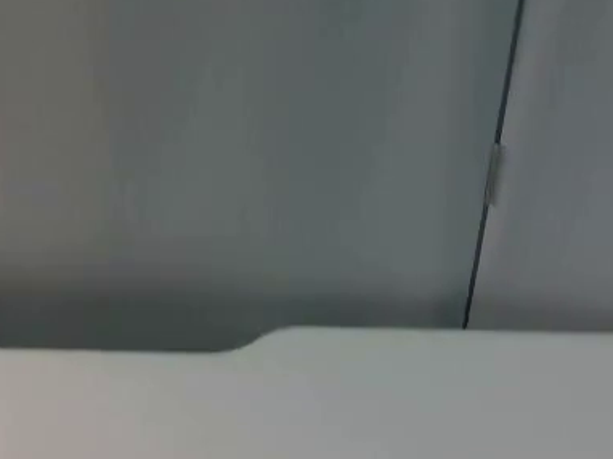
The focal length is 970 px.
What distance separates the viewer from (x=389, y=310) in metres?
0.713

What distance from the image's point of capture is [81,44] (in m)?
0.584

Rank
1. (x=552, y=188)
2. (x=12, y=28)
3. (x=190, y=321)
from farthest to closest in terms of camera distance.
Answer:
(x=190, y=321), (x=552, y=188), (x=12, y=28)

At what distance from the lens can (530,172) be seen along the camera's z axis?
63.8 cm

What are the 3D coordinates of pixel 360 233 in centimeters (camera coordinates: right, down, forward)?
(3.7, 0.3, 67.0)

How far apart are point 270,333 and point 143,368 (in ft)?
0.368

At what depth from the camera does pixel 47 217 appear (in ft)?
2.179

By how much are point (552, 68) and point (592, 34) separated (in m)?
0.028

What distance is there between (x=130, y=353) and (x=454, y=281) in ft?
0.766

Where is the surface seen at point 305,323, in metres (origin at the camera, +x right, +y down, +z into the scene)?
(0.000, 0.070, 0.724)

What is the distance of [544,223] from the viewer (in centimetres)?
66.3

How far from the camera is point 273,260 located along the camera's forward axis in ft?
2.250

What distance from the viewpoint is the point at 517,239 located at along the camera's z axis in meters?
0.672

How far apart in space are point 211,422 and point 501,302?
9.08 inches

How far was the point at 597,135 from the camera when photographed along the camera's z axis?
62.0 centimetres

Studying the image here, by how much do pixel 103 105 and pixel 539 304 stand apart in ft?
1.100

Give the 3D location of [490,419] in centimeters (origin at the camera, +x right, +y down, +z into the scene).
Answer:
(11.7, 12.2, 62.5)

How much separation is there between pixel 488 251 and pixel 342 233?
0.331 feet

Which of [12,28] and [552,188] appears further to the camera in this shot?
[552,188]

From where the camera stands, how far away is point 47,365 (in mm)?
660

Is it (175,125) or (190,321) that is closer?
(175,125)

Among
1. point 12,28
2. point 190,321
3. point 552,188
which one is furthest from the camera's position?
point 190,321
